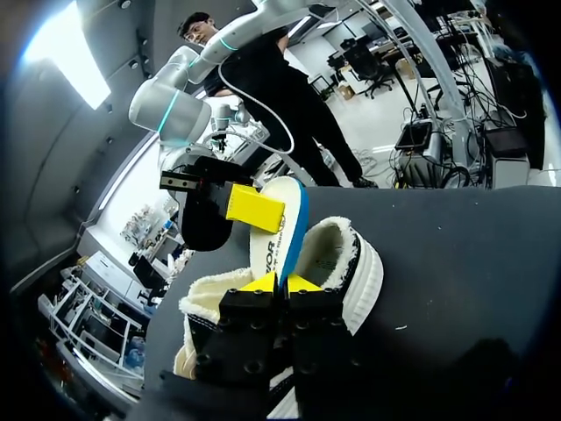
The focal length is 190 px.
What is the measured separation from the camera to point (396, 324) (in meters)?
0.093

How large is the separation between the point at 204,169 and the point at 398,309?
216mm

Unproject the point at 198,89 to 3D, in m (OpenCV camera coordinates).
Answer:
(-2.249, -3.127, 3.896)

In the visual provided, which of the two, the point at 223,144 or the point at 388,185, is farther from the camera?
the point at 223,144

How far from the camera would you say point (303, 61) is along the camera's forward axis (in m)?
4.173

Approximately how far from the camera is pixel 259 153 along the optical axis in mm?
1260

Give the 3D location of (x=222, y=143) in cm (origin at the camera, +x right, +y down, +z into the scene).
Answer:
(-47.5, -49.7, 135.6)

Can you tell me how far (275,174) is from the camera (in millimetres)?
2144

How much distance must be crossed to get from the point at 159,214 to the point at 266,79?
4.363m

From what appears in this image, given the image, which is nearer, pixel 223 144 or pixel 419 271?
pixel 419 271

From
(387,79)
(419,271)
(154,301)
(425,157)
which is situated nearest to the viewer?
(419,271)

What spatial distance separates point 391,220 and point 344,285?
0.098 metres

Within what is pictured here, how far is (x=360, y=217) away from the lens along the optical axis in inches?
7.64

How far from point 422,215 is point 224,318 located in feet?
0.568

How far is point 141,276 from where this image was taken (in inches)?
96.25

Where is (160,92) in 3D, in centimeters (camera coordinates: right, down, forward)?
(-23.3, -21.8, 24.8)

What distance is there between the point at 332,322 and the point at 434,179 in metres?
1.029

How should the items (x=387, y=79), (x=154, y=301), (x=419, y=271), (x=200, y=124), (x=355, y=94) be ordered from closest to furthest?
1. (x=419, y=271)
2. (x=200, y=124)
3. (x=154, y=301)
4. (x=387, y=79)
5. (x=355, y=94)

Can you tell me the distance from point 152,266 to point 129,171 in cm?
254.9

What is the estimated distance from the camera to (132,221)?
359.2 centimetres

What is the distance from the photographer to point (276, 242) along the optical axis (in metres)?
0.112

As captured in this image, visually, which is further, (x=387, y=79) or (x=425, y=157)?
(x=387, y=79)

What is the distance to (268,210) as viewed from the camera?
12.4cm
